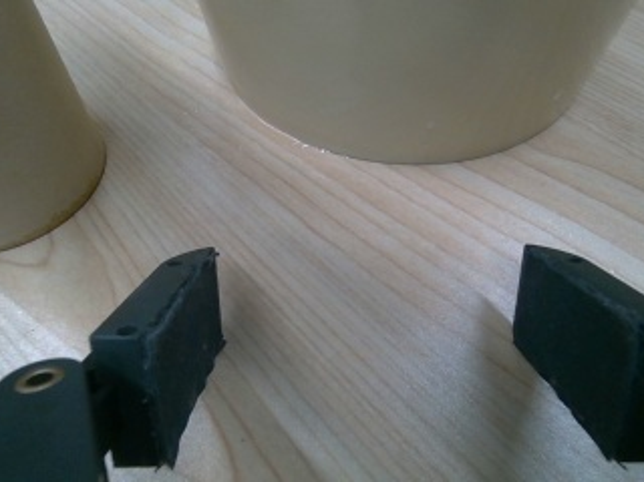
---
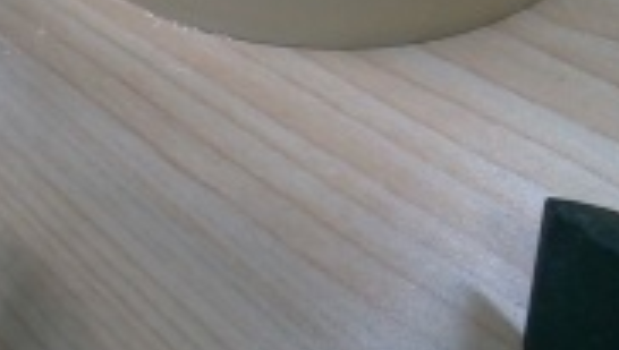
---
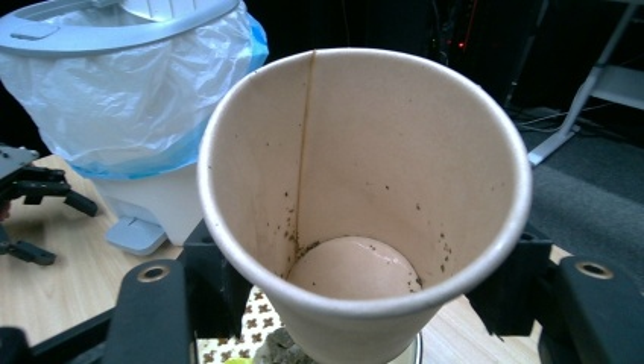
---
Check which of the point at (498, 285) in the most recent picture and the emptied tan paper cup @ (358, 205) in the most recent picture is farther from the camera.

the emptied tan paper cup @ (358, 205) in the most recent picture

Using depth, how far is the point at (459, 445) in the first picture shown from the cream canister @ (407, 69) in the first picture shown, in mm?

approx. 85 millimetres

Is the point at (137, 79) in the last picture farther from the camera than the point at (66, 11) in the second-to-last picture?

yep

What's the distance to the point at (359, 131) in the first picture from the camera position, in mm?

approx. 122 millimetres

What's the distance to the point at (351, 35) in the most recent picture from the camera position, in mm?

approx. 1666 millimetres

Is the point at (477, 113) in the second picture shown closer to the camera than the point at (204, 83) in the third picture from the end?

yep

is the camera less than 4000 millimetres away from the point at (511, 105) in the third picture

yep

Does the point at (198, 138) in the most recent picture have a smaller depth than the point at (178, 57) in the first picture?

nope

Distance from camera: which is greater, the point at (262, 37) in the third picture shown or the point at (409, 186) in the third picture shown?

the point at (262, 37) in the third picture shown

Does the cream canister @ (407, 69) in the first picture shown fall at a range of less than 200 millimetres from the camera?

yep

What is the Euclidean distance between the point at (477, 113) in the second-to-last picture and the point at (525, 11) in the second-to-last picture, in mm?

approx. 26 millimetres

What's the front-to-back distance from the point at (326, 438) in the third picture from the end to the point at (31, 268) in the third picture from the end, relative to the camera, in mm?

approx. 22 millimetres

